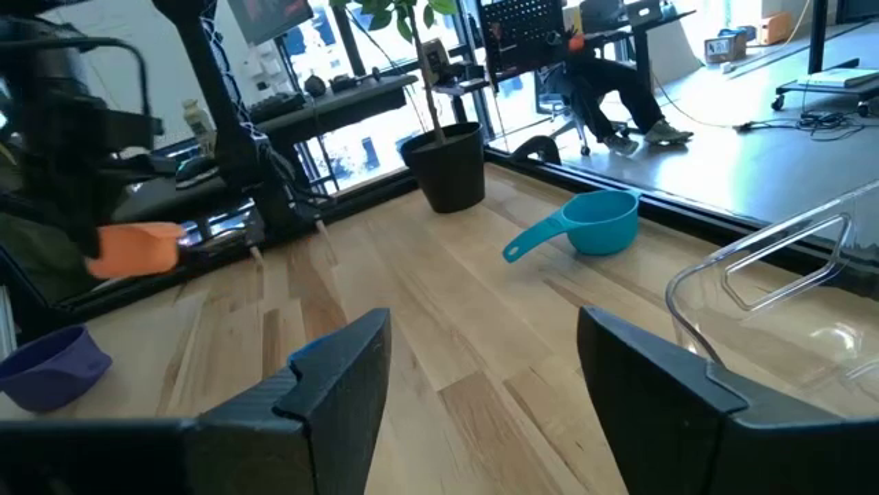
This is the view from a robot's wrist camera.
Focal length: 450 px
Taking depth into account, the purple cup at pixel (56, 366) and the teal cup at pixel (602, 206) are 0.571 m apart.
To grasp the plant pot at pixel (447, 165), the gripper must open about 0.097 m.
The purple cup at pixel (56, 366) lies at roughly 0.443 m from the camera.
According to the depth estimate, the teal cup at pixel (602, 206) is 0.446 m from the camera.
